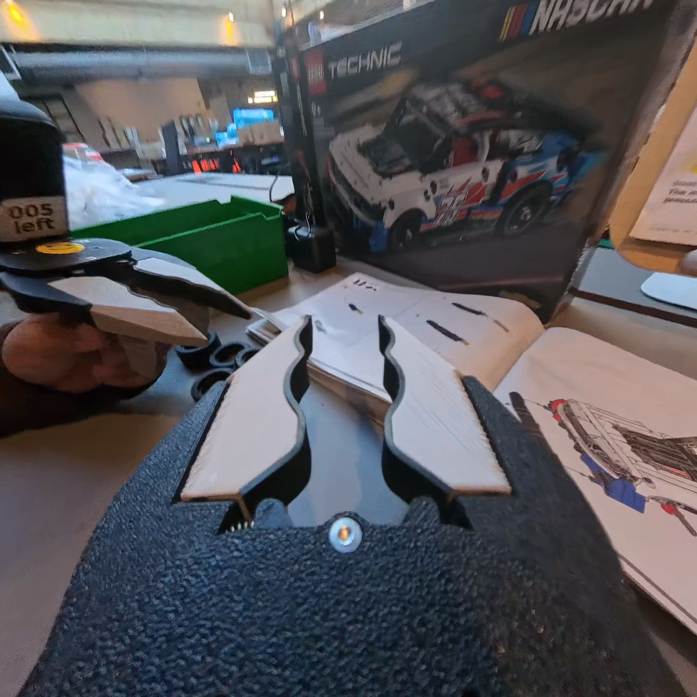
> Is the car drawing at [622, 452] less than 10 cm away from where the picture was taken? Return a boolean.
False
